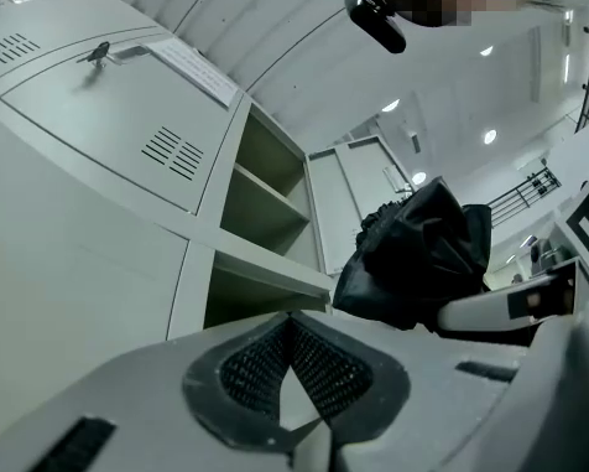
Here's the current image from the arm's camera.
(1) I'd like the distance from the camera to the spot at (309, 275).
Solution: 0.316m
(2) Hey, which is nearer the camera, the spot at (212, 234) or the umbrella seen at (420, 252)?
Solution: the umbrella seen at (420, 252)
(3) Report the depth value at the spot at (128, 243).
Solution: 0.120m
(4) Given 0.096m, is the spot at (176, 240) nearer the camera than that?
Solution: nope
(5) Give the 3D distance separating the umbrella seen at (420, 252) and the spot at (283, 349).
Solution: 0.101m
